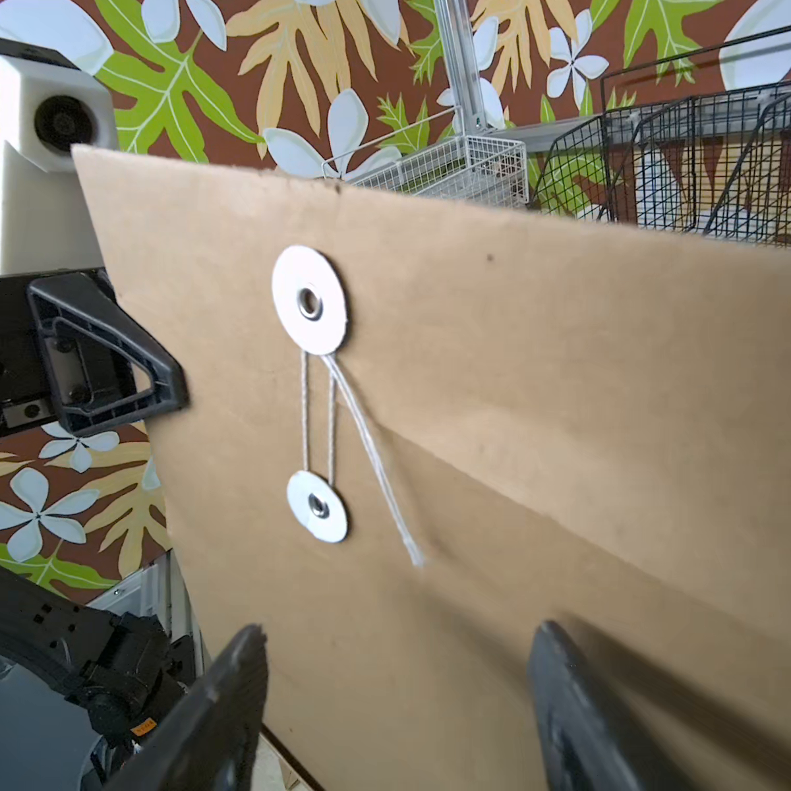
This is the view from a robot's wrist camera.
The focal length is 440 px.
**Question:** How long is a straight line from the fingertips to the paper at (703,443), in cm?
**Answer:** approx 7 cm

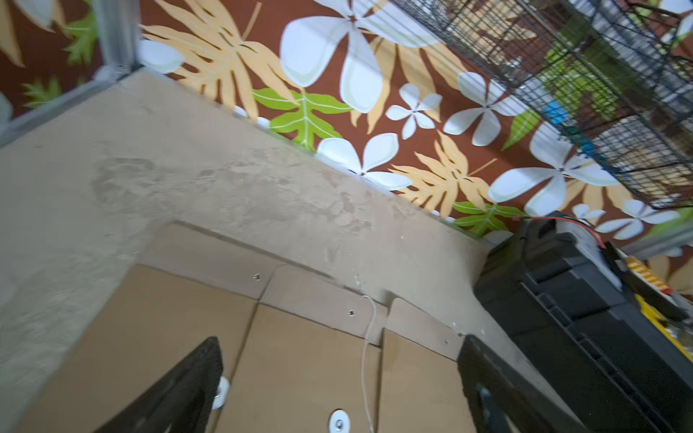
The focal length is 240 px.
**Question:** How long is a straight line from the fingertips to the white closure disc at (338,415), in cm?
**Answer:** approx 22 cm

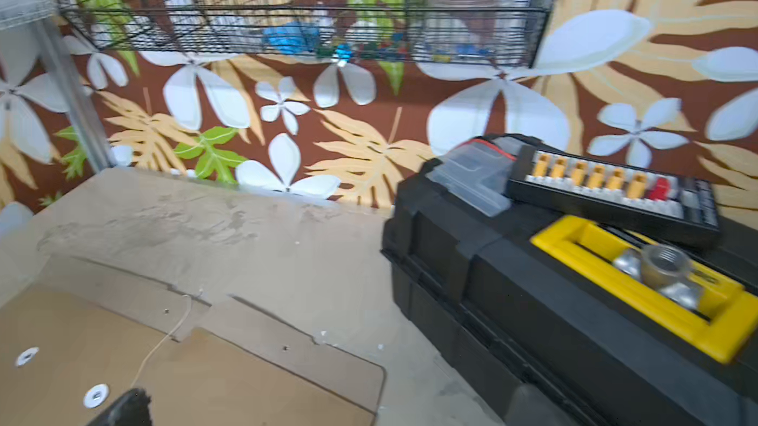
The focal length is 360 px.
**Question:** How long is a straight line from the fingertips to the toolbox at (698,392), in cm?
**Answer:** approx 24 cm

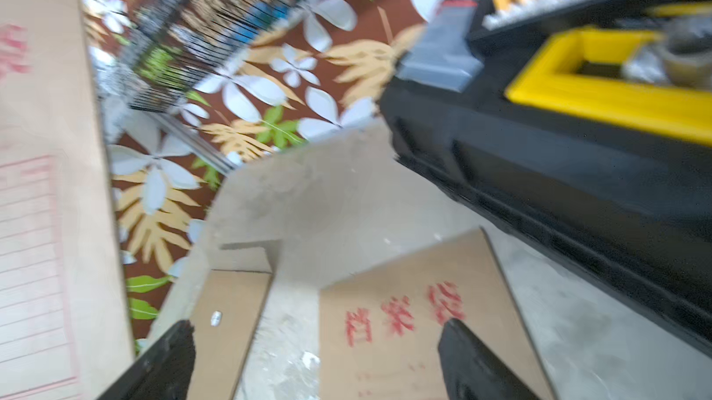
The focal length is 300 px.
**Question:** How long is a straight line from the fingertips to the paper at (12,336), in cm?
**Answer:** approx 18 cm

